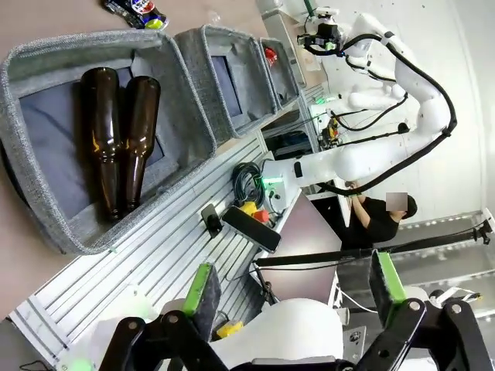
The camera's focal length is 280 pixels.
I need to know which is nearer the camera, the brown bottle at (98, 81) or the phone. brown bottle
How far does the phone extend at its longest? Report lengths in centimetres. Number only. 16.0
